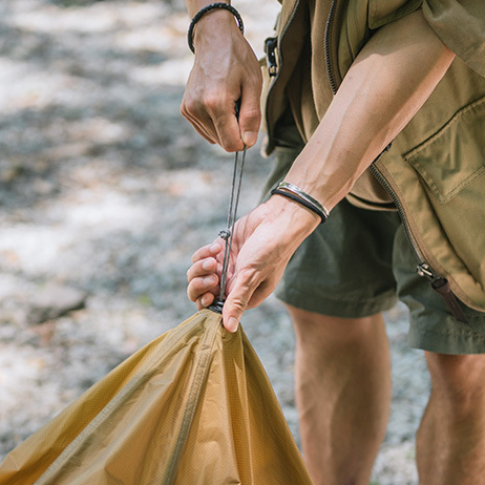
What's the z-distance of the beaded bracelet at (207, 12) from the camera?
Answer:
Approximately 1.41 m.
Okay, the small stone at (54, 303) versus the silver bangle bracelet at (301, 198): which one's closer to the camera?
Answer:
The silver bangle bracelet is closer to the camera.
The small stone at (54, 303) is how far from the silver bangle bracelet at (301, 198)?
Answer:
About 1.21 m.
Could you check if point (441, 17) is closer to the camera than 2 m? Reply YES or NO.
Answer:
YES
